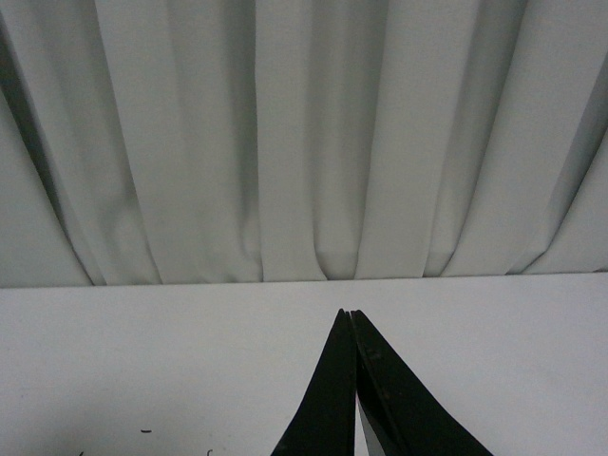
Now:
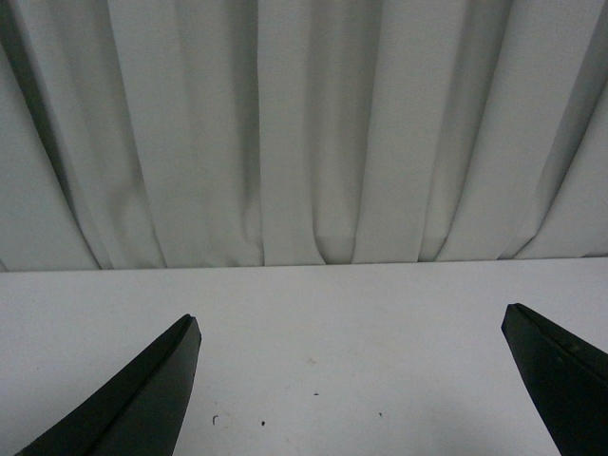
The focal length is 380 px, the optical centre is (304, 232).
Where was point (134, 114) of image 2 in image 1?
[125, 125]
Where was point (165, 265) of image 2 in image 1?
[160, 281]
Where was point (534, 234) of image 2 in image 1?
[545, 248]
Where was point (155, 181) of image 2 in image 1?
[148, 195]
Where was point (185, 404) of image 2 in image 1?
on the gripper
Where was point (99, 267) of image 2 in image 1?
[91, 283]
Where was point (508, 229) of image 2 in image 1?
[518, 243]
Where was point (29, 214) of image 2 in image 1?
[16, 228]
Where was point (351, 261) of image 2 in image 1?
[354, 277]
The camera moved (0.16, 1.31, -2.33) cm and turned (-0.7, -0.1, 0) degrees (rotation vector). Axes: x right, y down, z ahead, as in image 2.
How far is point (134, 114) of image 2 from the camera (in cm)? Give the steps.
Match in image 1: (125, 125)
Lens distortion: small
Corrected for the turn = (125, 125) rotated by (0.7, 0.1, 0) degrees = (125, 120)
Shift in x = 125 − 134 = -9 px, too small to triangulate
Depth ≈ 40.5 cm
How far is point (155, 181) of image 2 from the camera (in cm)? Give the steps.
Match in image 1: (148, 195)
Lens distortion: small
Corrected for the turn = (148, 195) rotated by (0.7, 0.1, 0) degrees = (149, 190)
Shift in y = 190 − 181 = 9 px, too small to triangulate
Depth ≈ 45.7 cm
